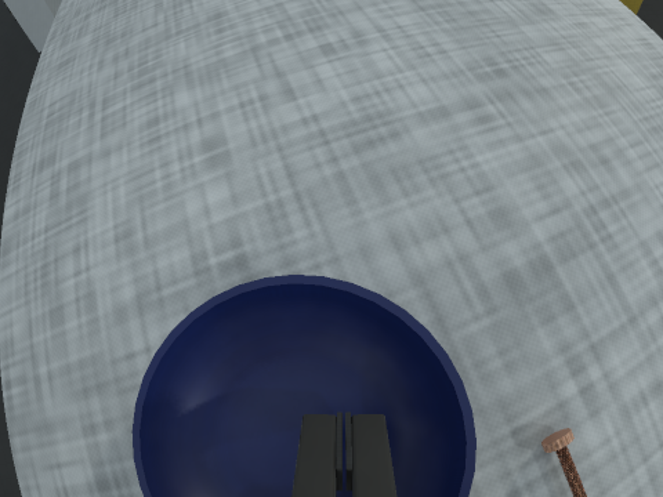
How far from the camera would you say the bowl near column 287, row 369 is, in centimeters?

13.4 centimeters

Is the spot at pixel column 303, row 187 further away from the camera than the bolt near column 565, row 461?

yes

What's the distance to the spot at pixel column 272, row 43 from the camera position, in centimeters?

21.4 centimeters

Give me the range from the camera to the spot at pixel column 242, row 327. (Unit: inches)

5.1 inches

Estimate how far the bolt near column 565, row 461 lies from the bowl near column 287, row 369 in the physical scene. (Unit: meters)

0.106 meters

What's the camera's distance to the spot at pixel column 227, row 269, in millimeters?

156 millimeters

